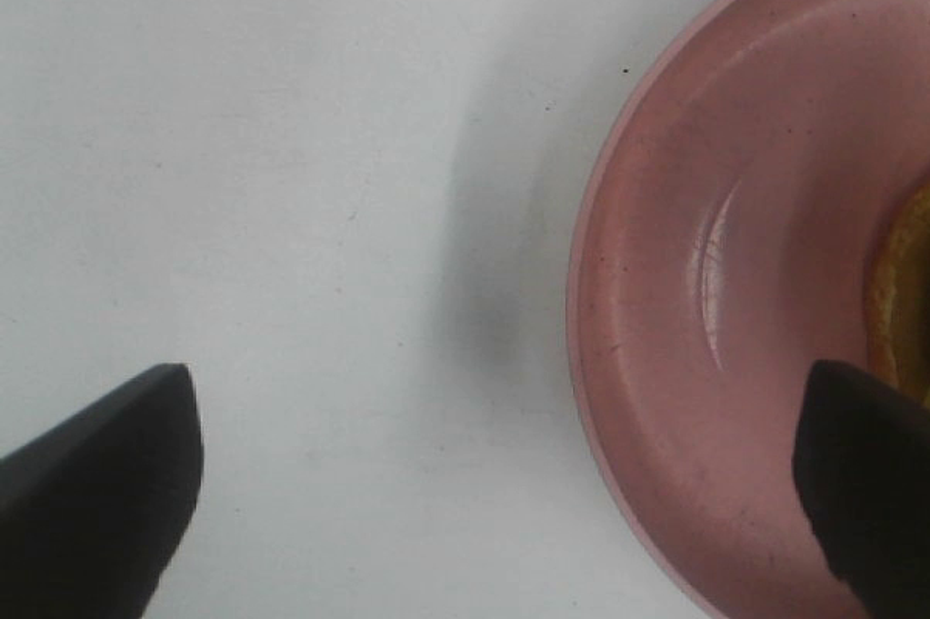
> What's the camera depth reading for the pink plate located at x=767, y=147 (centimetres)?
22.9
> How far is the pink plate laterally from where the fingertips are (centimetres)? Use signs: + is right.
8.2
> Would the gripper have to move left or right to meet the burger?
right
